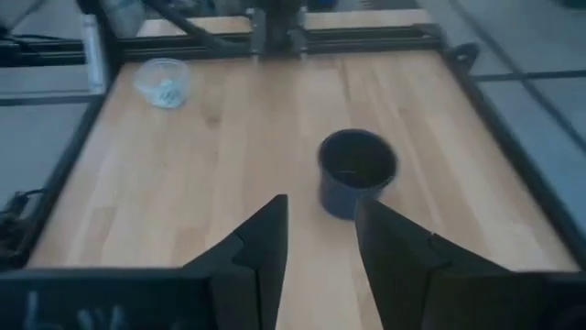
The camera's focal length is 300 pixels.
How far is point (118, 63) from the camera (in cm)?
64.3
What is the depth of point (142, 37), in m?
0.676
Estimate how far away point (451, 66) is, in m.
0.639
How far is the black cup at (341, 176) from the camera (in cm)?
41.2
